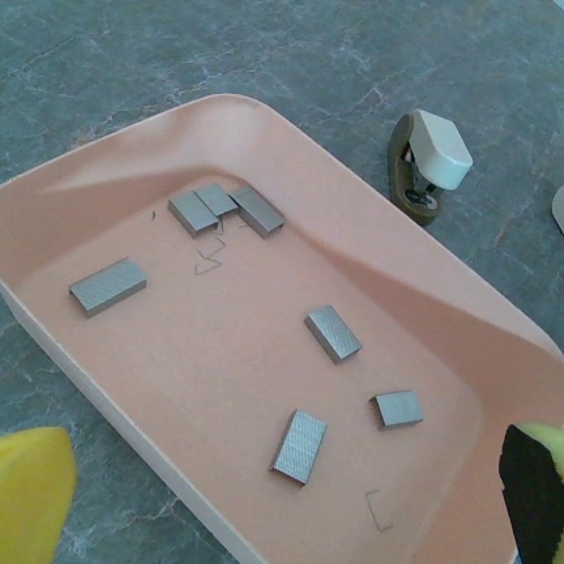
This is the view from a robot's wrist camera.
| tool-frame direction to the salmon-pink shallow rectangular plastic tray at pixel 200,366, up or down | down |
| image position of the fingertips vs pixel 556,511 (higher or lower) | higher |
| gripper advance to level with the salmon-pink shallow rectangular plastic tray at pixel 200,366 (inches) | 3 |
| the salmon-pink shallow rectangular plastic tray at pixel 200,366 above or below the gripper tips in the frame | above |
